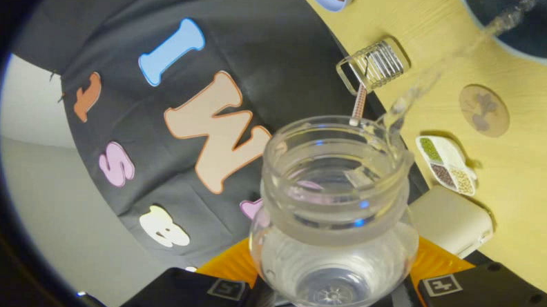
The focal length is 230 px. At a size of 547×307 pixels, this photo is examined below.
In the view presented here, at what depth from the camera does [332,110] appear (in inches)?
26.28

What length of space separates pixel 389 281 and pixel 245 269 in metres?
0.063

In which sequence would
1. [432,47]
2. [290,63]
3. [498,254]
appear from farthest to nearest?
[290,63], [498,254], [432,47]

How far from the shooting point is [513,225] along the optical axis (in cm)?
20.3

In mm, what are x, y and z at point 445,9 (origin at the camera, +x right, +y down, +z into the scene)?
(166, -177, 137)

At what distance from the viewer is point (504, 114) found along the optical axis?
0.147 meters

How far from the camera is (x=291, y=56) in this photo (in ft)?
2.125

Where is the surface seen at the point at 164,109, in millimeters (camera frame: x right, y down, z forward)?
(-419, -173, 768)

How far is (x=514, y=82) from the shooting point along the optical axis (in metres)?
0.111

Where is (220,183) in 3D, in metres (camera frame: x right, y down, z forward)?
(-0.190, 0.122, 0.781)

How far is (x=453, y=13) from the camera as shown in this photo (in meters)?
0.131

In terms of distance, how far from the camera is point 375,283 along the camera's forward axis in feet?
0.234

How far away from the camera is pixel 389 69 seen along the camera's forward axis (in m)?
0.302

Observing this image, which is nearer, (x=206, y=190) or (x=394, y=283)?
(x=394, y=283)

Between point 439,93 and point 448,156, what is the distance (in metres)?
0.135

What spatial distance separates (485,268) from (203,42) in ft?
2.879

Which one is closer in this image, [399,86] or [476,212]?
[476,212]

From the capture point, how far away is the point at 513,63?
0.323ft

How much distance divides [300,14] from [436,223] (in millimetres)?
770

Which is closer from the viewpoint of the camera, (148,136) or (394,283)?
(394,283)

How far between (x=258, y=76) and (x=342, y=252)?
68.8cm

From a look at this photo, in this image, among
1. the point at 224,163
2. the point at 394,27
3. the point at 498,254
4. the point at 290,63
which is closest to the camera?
the point at 394,27

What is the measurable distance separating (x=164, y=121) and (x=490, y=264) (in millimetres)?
899
